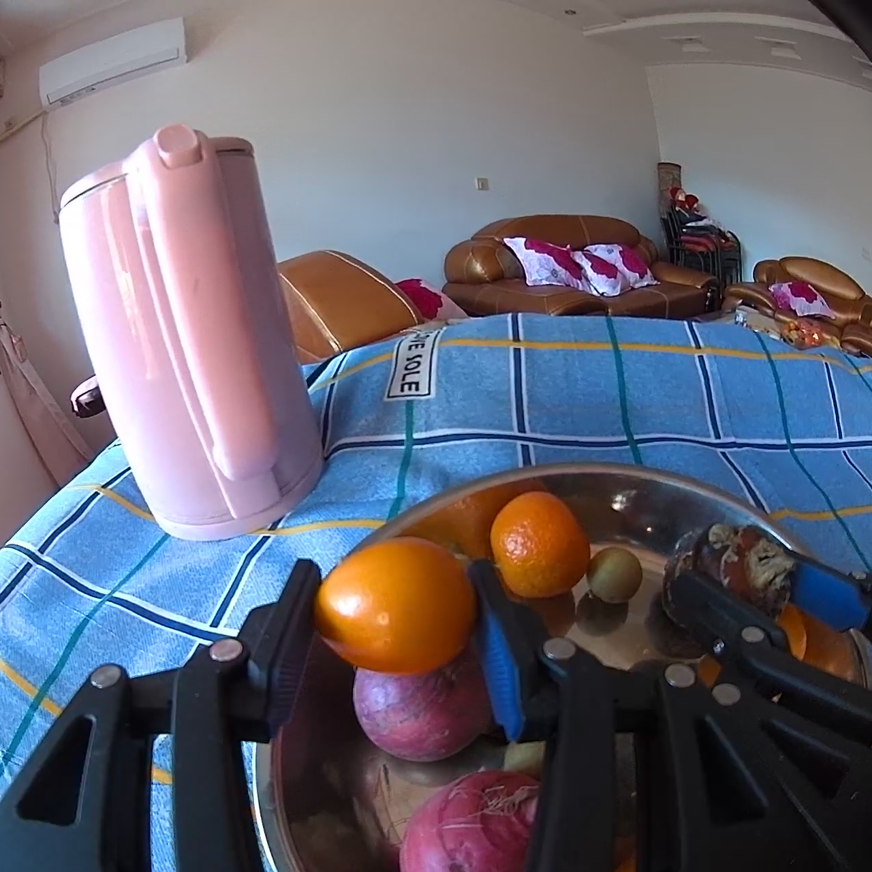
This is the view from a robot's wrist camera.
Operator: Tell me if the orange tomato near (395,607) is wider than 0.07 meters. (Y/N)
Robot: N
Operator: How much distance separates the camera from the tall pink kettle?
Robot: It's 0.111 meters away.
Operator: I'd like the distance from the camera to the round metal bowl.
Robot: Estimated at 0.100 meters.
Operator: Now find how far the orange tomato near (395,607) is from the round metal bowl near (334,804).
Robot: Straight line: 0.079 meters.
